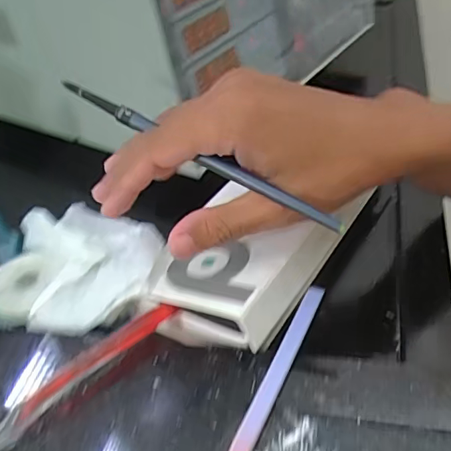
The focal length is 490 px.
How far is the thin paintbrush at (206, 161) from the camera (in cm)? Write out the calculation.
Edges: (64, 85), (342, 227)
True size across the view ≈ 15.5 cm
Size in pixels = √((342 − 64)² + (227 − 85)²) = 312 px
Distance from the camera = focal length × true size / size in pixels = 490 × 15.5 / 312 = 24.3 cm
